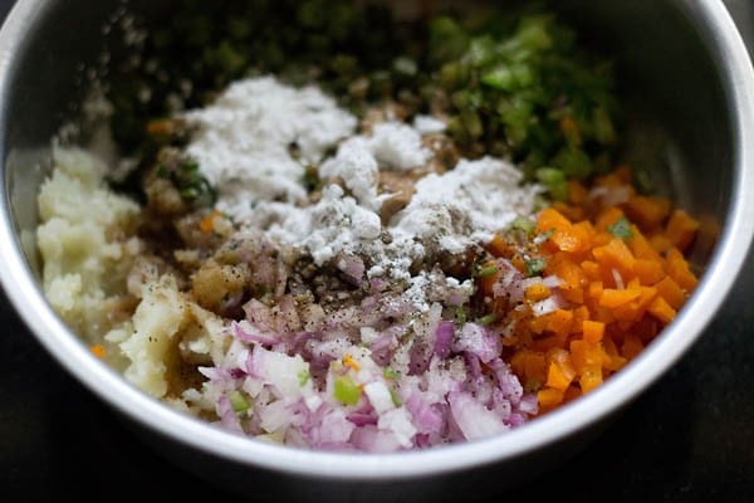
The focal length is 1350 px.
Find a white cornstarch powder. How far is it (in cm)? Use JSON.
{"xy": [347, 177], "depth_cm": 34.7}
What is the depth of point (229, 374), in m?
0.32
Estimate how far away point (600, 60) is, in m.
0.39
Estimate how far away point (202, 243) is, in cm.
35.6
